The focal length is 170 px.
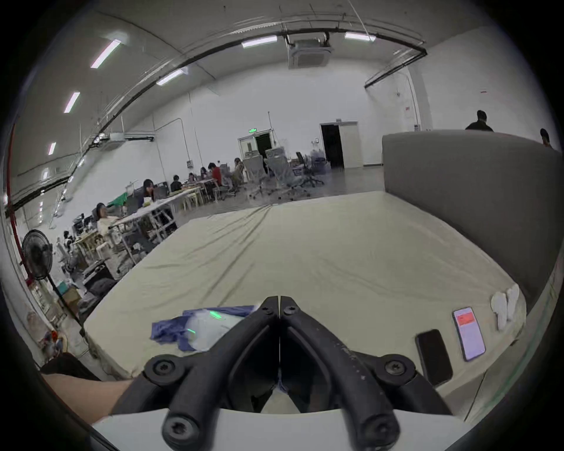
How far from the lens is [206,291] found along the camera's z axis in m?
0.575

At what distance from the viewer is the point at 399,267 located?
1.639ft

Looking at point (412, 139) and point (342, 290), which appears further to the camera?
point (412, 139)

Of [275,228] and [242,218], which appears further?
[242,218]

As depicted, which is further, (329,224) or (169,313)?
(329,224)

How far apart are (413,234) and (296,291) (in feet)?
2.084

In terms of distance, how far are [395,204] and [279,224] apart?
873 mm

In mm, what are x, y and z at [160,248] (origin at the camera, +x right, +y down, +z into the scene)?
(-910, 169, 1024)

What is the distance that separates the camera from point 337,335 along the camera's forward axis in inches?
13.64

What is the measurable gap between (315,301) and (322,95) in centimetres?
760.9

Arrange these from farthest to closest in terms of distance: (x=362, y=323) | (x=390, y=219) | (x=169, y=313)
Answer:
(x=390, y=219) > (x=169, y=313) > (x=362, y=323)

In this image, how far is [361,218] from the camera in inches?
36.64

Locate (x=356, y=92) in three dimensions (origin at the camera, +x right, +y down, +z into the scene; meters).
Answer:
(3.146, -5.635, 5.111)

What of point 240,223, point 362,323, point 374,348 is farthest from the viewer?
point 240,223

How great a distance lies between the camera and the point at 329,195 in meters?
3.364

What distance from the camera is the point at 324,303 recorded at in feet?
1.486

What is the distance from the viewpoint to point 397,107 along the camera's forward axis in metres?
4.993

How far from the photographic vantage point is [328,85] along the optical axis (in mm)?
5146

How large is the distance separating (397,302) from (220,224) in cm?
123.2

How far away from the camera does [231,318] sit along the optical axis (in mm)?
432

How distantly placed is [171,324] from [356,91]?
8.409 metres

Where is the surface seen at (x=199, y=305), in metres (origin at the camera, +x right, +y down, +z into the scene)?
(-0.293, 0.285, 0.505)

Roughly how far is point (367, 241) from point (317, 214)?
0.470 m
